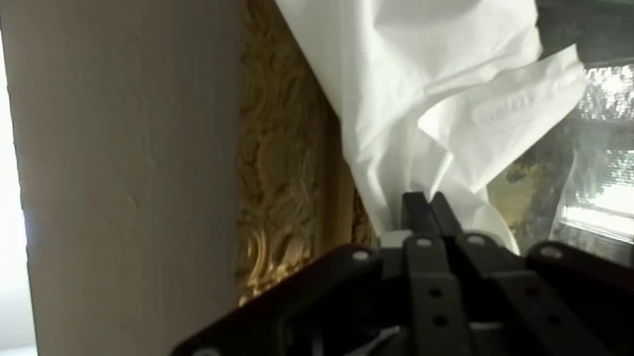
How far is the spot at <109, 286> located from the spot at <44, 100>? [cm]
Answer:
Approx. 8.9 centimeters
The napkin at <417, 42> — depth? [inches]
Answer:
Approx. 6.3 inches
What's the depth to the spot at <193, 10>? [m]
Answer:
Approx. 0.200 meters
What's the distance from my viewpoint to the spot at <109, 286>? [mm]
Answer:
Approx. 225 millimeters
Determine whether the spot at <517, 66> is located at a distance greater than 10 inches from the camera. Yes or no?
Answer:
No
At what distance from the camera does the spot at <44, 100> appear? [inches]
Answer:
Approx. 7.9 inches
